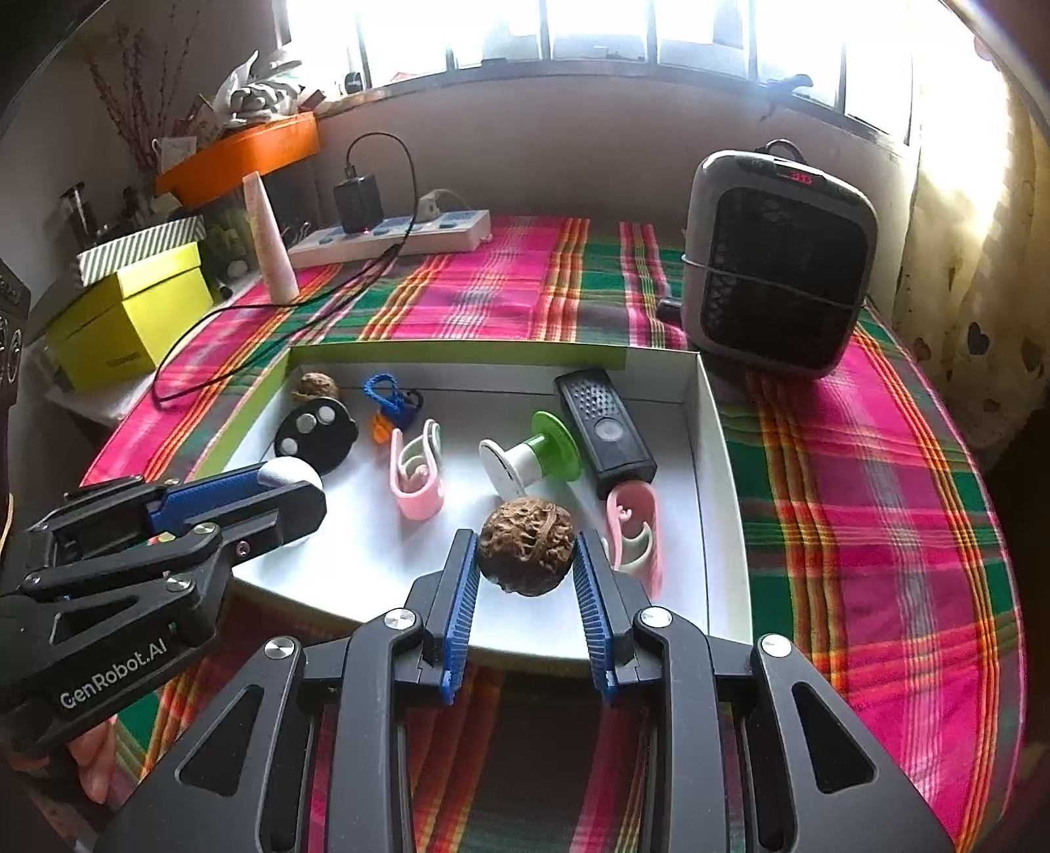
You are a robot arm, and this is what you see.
Relative to the black charger, is the camera's pointing error a rightward one?
Answer:
yes
If the image were flipped vertically, which would be further left, the grey heater or the white power strip?
Answer:
the white power strip
In a copy of this image mirrored left-to-right, is the black remote to the right or left of the pale tube?
Answer:
left
To get the pale tube out of the picture by the longest sideways route, do I slide it right or left?
Answer:
right
Which side of the black charger is the grey heater not on, left or right?
Answer:
left
With fake shallow focus locked on the nearest part of the scene, which of the black remote or the pale tube would look crisper?
Answer:
the black remote
